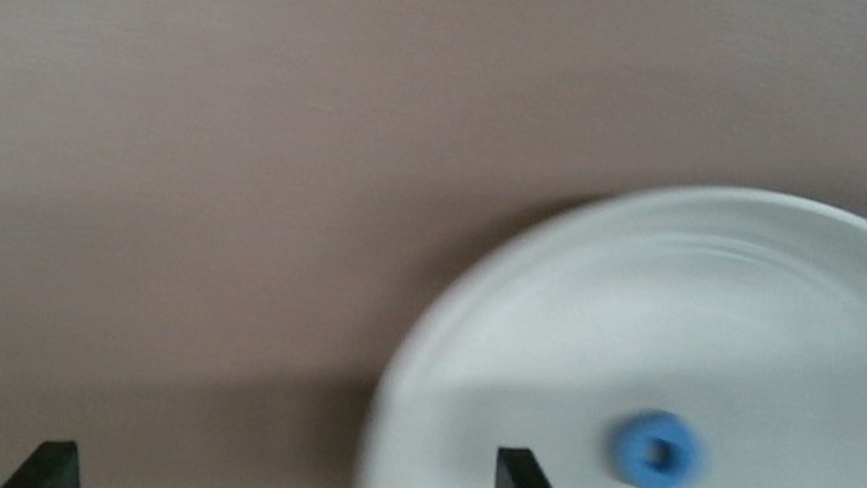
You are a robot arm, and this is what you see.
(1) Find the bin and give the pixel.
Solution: I'd need a view that shows the bin, and this one doesn't.
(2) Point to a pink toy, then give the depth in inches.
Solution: The camera can't see the pink toy from here.
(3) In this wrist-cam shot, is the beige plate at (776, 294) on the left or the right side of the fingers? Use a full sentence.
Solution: Relative to the end effector, the beige plate at (776, 294) falls on the right.
